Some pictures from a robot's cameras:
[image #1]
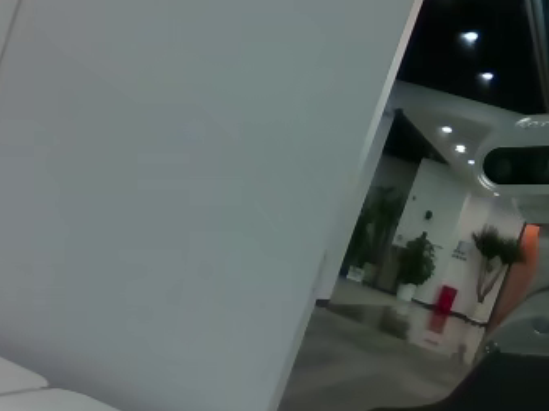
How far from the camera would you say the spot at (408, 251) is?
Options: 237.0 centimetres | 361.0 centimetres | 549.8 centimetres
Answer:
549.8 centimetres
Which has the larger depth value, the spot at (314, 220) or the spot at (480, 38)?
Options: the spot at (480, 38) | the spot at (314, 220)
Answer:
the spot at (480, 38)
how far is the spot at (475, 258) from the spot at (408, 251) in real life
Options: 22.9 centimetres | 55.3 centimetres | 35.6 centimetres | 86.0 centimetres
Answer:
35.6 centimetres
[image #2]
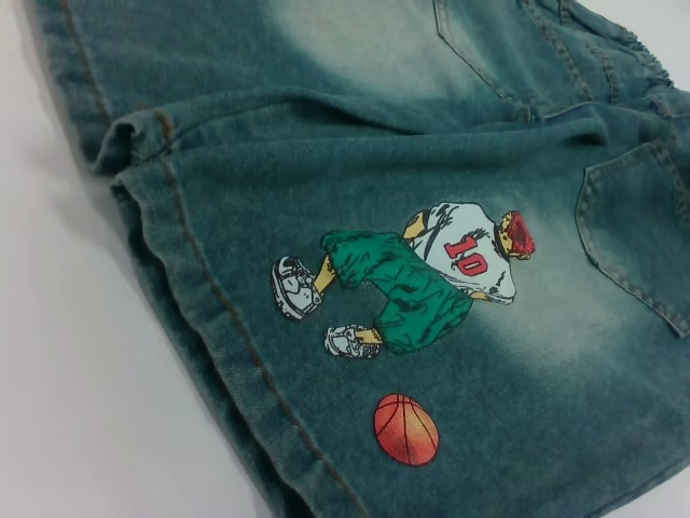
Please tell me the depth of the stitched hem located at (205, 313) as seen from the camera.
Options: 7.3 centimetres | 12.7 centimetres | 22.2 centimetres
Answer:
22.2 centimetres
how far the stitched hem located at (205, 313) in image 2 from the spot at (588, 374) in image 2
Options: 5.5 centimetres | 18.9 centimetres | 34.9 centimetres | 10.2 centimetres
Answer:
18.9 centimetres
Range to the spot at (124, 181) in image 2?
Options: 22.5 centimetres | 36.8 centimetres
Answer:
22.5 centimetres
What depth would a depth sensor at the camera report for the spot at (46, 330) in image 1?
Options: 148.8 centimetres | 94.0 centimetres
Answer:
94.0 centimetres
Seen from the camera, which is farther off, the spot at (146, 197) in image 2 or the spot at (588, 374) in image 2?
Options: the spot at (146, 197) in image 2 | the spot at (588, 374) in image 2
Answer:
the spot at (588, 374) in image 2
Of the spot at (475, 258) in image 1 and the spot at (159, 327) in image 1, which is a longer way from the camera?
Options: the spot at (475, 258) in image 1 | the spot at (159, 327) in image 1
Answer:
the spot at (475, 258) in image 1
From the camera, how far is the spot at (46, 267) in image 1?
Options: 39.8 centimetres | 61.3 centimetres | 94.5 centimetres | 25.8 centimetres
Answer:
94.5 centimetres
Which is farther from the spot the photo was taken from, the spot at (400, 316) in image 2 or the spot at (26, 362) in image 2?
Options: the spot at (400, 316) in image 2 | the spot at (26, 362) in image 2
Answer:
the spot at (400, 316) in image 2
